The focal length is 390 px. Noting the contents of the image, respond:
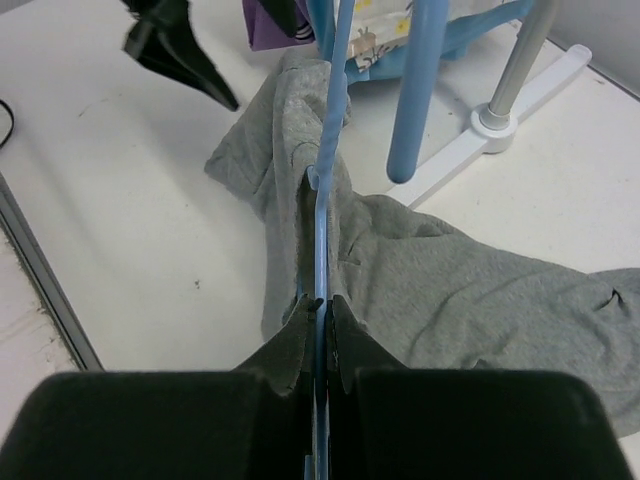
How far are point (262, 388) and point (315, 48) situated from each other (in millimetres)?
578

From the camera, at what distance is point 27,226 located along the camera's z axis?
43.9cm

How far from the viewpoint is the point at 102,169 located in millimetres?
471

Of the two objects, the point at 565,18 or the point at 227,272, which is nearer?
the point at 227,272

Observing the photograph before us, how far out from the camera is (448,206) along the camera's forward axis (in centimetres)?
44.1

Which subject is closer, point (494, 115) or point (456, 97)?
point (494, 115)

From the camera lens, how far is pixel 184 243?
429mm

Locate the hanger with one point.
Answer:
(330, 131)

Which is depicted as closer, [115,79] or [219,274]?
[219,274]

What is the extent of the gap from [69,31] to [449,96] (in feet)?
1.801

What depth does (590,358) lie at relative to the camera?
0.327 meters

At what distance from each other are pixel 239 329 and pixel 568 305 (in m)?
0.308

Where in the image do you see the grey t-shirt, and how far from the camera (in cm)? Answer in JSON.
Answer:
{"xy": [440, 290], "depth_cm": 37.0}

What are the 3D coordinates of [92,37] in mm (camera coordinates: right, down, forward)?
(-327, -296, 564)

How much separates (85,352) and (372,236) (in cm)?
30.3

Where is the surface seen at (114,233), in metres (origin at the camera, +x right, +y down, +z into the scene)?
(-0.228, -0.010, 0.436)

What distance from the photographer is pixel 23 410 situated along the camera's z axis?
33 millimetres

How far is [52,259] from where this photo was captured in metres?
0.424

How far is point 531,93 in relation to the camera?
0.484 meters
